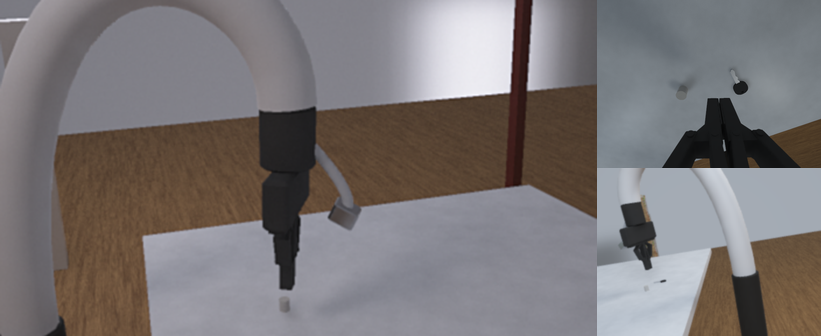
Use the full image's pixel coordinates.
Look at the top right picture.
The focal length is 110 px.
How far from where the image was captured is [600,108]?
18.9 centimetres

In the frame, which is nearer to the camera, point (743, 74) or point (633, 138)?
point (743, 74)

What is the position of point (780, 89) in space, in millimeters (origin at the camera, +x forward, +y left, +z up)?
(182, -122, -9)

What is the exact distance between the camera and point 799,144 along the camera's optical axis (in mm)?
1410

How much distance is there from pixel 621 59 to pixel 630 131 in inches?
5.77

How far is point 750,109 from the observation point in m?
0.201

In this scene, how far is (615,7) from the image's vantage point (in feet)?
0.410

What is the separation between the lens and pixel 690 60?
0.155 m

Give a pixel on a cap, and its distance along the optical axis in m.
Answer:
(682, 92), 0.159 m

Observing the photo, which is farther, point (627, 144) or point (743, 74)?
point (627, 144)

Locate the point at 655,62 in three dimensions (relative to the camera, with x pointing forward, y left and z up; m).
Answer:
(0.155, 0.075, 0.031)

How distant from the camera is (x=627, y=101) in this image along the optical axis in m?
0.184

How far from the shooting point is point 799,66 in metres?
0.164

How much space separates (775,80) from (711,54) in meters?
0.114

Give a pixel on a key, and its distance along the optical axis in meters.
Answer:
(738, 84), 0.172 meters

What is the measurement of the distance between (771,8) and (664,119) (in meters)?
0.235

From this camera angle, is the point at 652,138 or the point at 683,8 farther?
the point at 652,138

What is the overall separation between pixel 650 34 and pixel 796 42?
0.639ft

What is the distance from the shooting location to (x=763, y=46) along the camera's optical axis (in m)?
0.149
